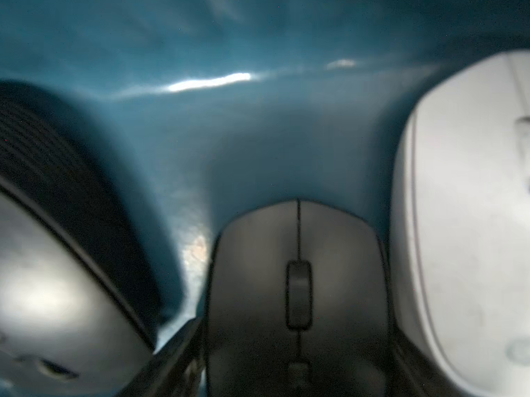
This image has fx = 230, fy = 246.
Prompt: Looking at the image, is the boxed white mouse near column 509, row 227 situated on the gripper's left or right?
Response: To center on the boxed white mouse near column 509, row 227, the arm must translate right.

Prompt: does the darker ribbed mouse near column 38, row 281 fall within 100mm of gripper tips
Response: Yes.

